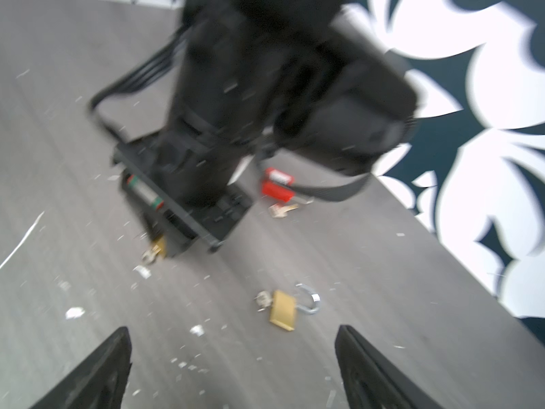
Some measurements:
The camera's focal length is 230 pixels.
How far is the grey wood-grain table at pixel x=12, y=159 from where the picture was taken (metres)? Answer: Roughly 0.197 m from the viewpoint.
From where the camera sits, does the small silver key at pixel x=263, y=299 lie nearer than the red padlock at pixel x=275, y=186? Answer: Yep
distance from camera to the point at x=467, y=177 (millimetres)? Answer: It's roughly 538 mm from the lens.
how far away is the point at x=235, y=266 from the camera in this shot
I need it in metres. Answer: It's roughly 0.268 m from the lens.
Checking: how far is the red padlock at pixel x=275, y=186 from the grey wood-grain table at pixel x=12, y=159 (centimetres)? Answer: About 31.1 cm.
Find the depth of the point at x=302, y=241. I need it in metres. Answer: About 0.345 m from the camera.
